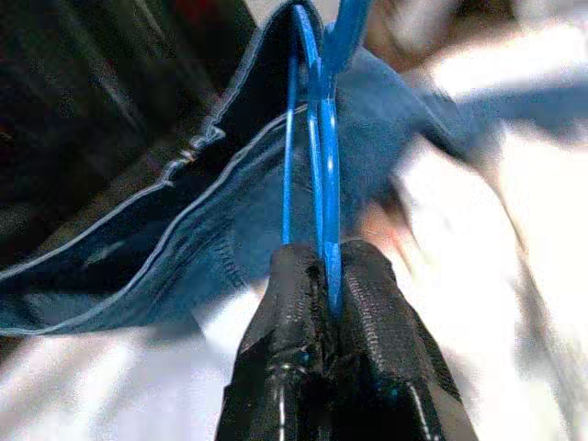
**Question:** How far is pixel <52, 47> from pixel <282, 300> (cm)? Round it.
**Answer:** 107

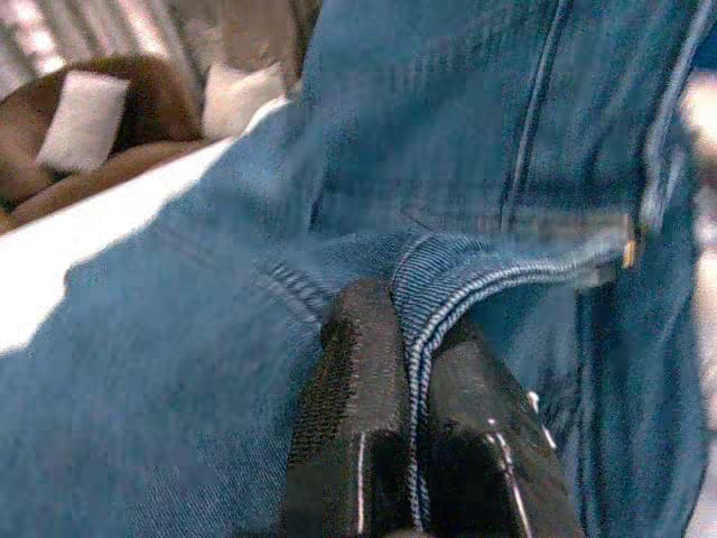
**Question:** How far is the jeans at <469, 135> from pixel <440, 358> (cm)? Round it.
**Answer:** 8

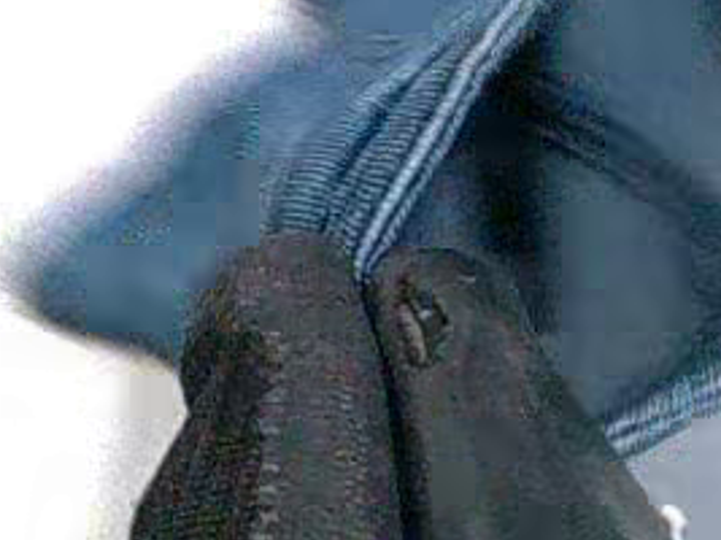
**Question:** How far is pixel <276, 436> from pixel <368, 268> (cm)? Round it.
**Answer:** 4

